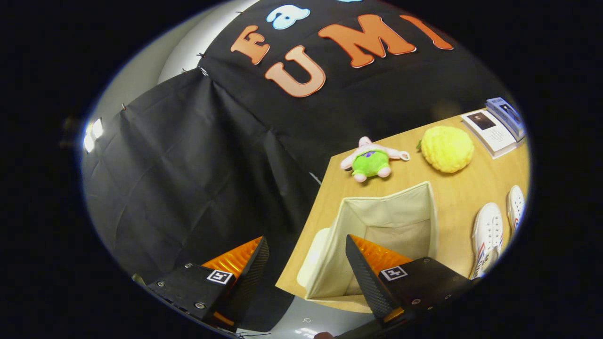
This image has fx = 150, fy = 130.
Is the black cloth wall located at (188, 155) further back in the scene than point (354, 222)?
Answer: Yes.
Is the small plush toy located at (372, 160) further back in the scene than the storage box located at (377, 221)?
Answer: Yes.
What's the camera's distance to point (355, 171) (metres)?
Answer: 0.502 m.
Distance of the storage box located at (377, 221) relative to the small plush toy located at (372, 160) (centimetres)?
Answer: 22.7 cm.
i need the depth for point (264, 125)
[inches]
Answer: 36.9 in.
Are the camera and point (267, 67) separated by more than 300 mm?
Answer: Yes.
